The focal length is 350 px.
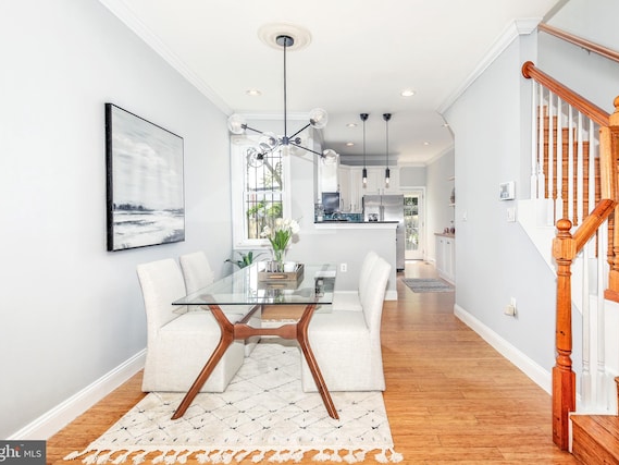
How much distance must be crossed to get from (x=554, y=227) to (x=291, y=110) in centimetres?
345

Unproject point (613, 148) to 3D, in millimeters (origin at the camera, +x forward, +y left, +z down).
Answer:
(1659, -1458, -402)

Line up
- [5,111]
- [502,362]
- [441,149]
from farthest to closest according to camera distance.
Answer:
[441,149]
[502,362]
[5,111]

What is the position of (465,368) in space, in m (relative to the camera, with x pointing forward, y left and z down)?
(2.66, -1.19, 1.04)

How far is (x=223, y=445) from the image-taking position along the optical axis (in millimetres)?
1782

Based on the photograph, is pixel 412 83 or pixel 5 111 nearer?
pixel 5 111

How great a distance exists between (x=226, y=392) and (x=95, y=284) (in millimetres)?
1083

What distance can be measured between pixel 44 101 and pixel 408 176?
8.43 metres

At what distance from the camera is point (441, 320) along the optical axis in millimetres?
3942

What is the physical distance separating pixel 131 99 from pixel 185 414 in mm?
2175

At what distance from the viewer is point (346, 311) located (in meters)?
2.67

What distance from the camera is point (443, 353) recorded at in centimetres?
298

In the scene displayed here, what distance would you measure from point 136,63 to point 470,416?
328 centimetres

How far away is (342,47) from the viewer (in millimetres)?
2972

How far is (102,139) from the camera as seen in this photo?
7.61 feet

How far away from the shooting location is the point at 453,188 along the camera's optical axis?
726 cm

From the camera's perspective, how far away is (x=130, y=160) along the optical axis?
2.54m

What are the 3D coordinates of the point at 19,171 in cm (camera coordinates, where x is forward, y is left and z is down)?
(174, 139, -29)

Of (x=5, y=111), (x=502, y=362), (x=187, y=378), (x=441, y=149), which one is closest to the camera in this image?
(x=5, y=111)

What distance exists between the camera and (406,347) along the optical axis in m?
3.12

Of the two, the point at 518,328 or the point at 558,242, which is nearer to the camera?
the point at 558,242

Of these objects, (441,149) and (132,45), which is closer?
(132,45)

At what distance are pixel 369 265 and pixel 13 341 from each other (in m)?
2.12
